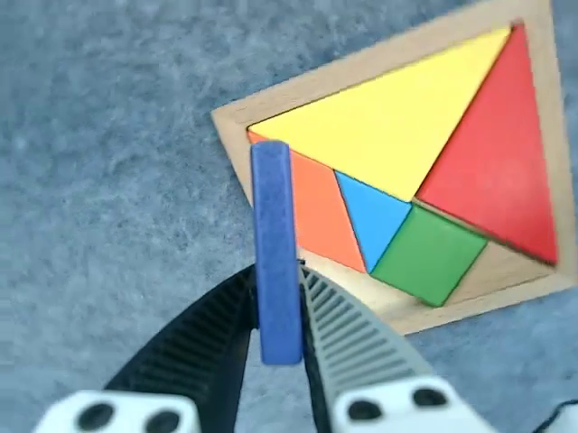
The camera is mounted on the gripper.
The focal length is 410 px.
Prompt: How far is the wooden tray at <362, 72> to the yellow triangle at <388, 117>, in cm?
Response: around 1.9cm

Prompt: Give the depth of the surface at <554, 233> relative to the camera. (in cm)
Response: around 17.4cm

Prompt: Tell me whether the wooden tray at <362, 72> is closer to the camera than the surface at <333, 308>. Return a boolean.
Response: false

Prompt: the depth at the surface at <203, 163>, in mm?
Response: around 164mm

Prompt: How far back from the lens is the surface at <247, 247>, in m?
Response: around 0.178m

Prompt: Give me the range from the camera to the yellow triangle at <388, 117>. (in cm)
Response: around 15.4cm

